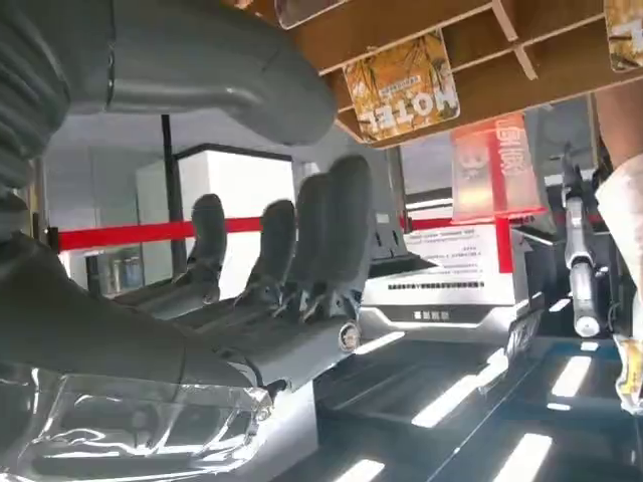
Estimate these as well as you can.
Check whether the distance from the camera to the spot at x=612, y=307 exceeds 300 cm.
No
